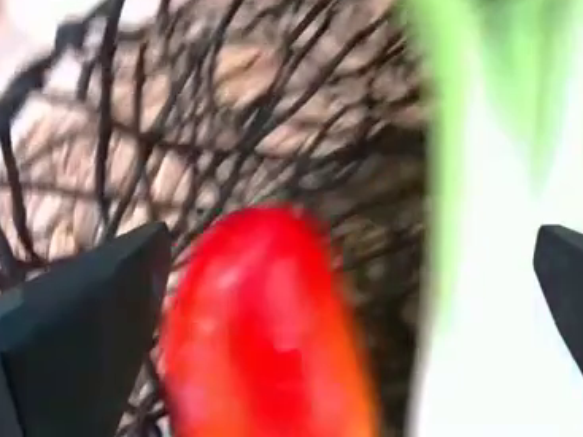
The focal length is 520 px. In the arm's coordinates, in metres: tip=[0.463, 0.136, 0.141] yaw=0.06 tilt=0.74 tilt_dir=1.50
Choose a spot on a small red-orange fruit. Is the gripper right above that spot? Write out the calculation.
Small red-orange fruit: at (266, 326)
Going straight down, the gripper lands at: (323, 282)
Gap right in the image ≈ -0.018 m
Gap up in the image ≈ -0.013 m
Image right, in the arm's axes = (cos(yaw), sin(yaw)) = (cos(0.06), sin(0.06)) = (0.998, 0.060)
Image up, in the arm's axes = (-sin(yaw), cos(yaw)) = (-0.060, 0.998)
Move = gap right × image right + gap up × image up = -0.018 × (0.998, 0.060) + (-0.013) × (-0.060, 0.998) = (-0.017, -0.014) m
Goal = tip + move = (0.463, 0.136) + (-0.017, -0.014) = (0.446, 0.122) m
Distance to move = √((-0.017)² + (-0.014)²) = 0.022 m
Lined up (within 0.02 m)? 0.022 ≥ 0.02, so no
